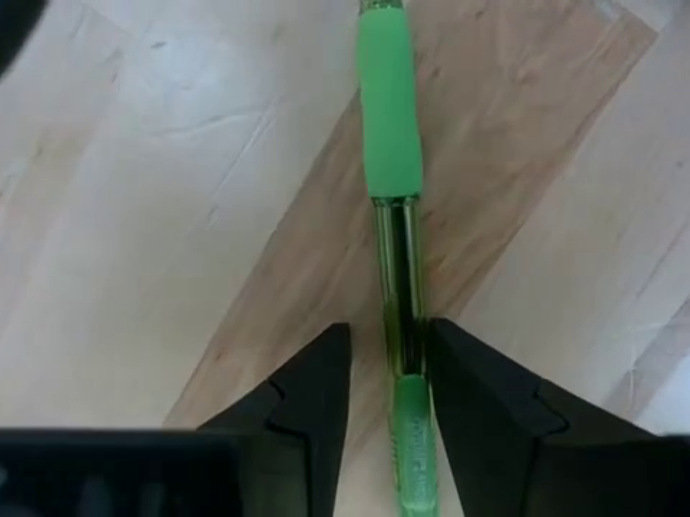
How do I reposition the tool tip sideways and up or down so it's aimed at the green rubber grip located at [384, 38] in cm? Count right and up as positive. (-0.4, 6.4)
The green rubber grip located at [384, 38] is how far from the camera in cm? 7.6
